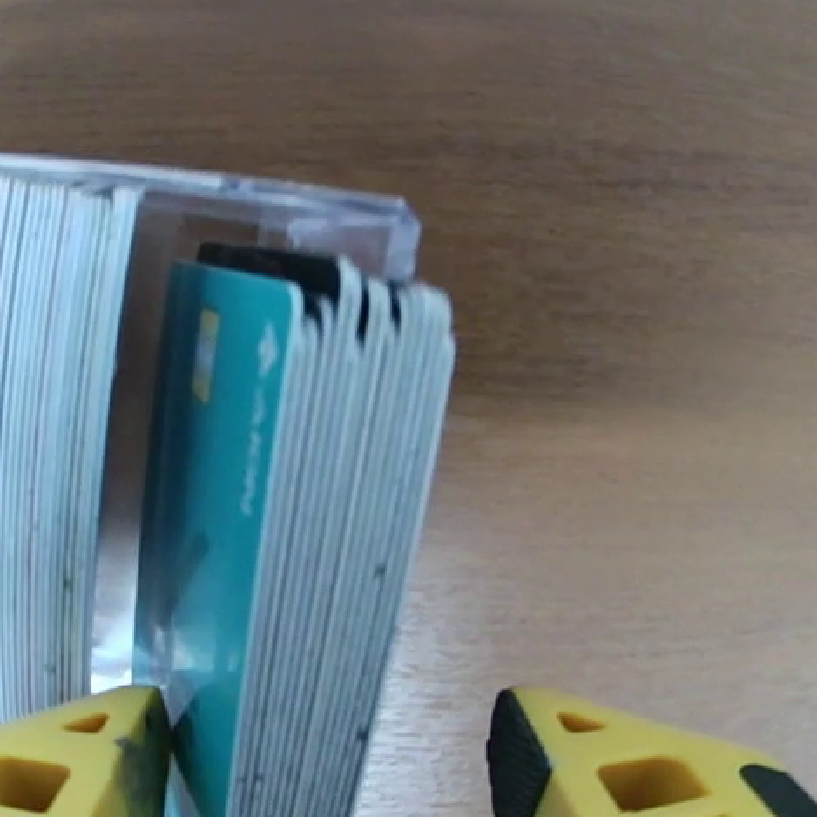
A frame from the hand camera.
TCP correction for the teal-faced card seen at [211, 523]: Left by 2.0 cm, up by 2.7 cm
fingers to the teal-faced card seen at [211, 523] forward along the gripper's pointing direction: 0.6 cm
